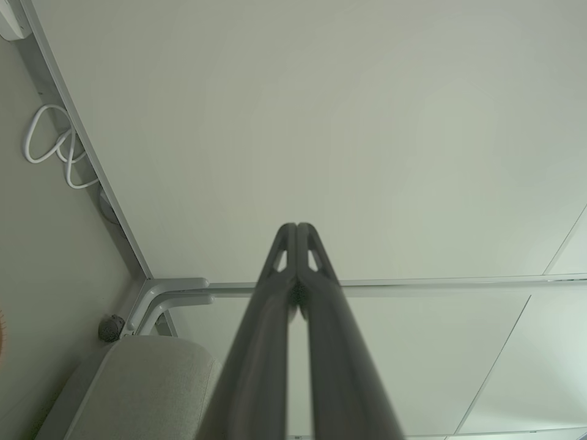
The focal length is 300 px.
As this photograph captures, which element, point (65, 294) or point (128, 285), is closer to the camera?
point (65, 294)

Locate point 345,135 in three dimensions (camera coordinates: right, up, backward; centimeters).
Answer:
(11.3, 18.3, -63.4)

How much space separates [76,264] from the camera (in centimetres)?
72.0

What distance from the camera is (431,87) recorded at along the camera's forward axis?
57.0 centimetres

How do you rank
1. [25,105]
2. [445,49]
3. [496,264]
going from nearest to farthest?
[445,49] < [25,105] < [496,264]

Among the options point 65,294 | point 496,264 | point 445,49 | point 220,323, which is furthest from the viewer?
point 220,323

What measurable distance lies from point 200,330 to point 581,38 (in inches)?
50.47

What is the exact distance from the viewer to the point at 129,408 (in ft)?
1.81

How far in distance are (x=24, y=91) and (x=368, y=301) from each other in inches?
38.74

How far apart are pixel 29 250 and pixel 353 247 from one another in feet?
2.39

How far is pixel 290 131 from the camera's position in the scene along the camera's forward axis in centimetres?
63.2

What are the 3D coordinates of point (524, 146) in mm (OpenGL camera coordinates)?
(520, 164, -635)

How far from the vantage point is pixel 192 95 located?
1.944 feet

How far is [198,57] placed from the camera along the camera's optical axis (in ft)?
1.80

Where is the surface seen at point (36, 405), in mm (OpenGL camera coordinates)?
(-513, -372, -596)

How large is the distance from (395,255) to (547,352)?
78.9 cm

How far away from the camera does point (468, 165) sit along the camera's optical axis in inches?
26.29

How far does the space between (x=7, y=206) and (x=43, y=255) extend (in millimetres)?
128

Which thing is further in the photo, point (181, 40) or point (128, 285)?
point (128, 285)

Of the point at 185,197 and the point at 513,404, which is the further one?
the point at 513,404

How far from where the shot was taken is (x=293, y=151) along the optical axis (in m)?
0.66

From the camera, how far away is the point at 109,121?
2.055 ft

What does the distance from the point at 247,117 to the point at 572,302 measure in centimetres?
110.6
